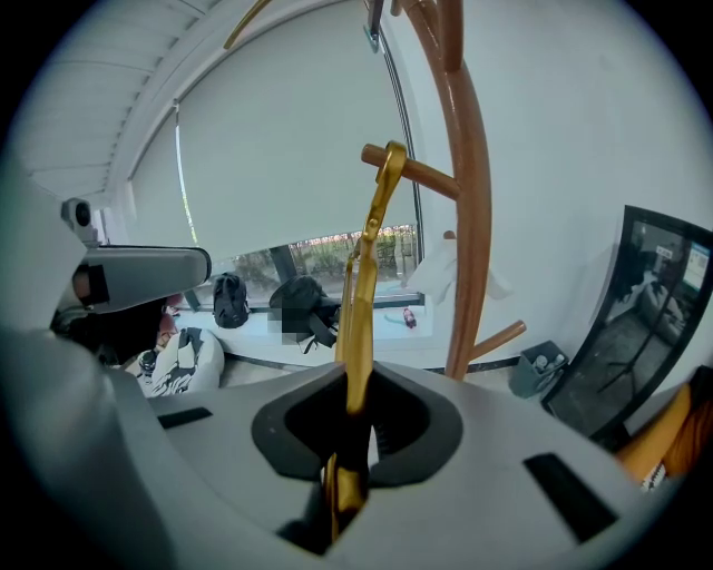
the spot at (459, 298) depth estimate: 16.7 centimeters
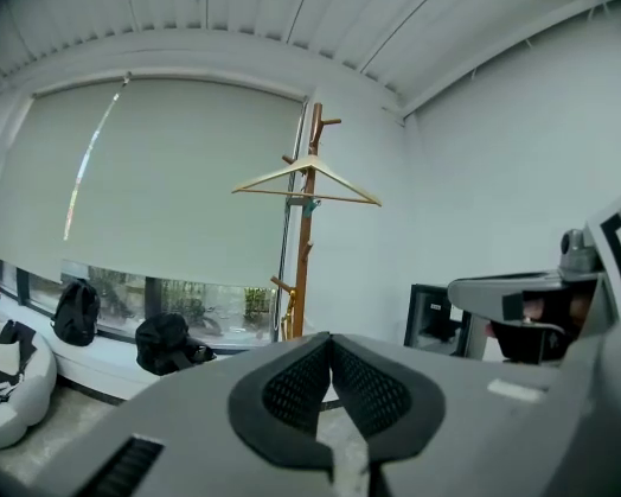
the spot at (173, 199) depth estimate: 104.0 centimeters
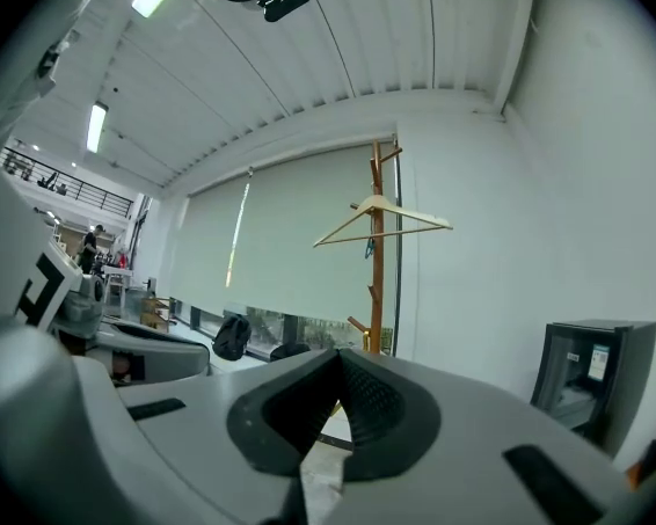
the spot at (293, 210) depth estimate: 165.1 centimeters
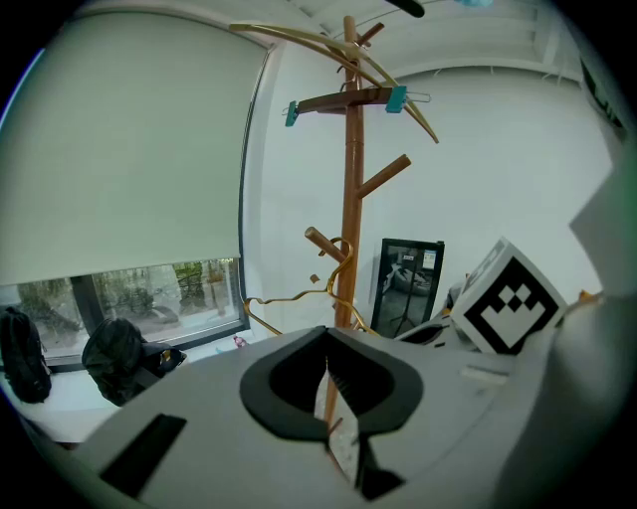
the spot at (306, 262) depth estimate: 88.1 centimeters
